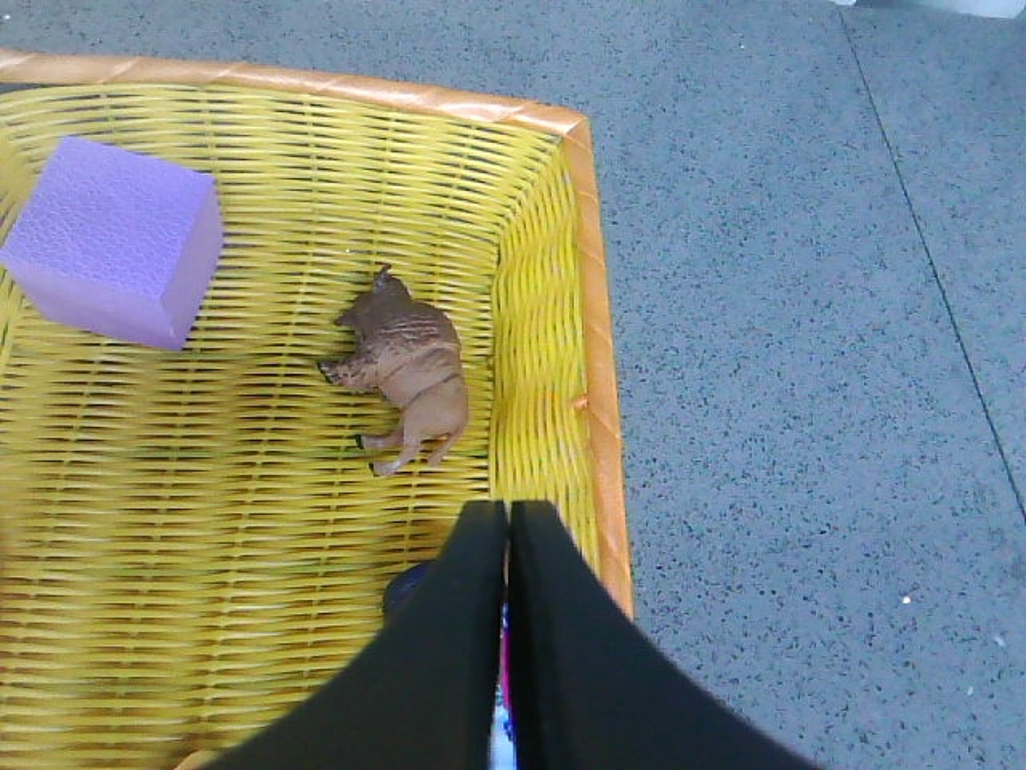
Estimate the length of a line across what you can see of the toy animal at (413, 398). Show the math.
Real size ≈ 8.7 cm
Endpoints: (359, 295), (443, 455)
Apparent size = √((443 - 359)² + (455 - 295)²) = 181 px
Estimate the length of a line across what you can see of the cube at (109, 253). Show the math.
Real size ≈ 7.7 cm
Endpoints: (88, 329), (138, 155)
Apparent size = √((138 - 88)² + (329 - 155)²) = 181 px
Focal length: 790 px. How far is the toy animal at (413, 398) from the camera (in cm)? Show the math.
Depth = focal length · real size / apparent size = 790 · 8.7 / 181 = 38.0 cm
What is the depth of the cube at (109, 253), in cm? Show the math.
Depth = focal length · real size / apparent size = 790 · 7.7 / 181 = 33.6 cm
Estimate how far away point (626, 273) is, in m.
0.42
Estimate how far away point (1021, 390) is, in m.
0.44
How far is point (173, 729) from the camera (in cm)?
29.7
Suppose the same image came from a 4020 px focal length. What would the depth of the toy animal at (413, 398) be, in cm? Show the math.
Depth = focal length · real size / apparent size = 4020 · 8.7 / 181 = 193.2 cm
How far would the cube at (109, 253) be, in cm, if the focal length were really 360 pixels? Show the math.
Depth = focal length · real size / apparent size = 360 · 7.7 / 181 = 15.3 cm
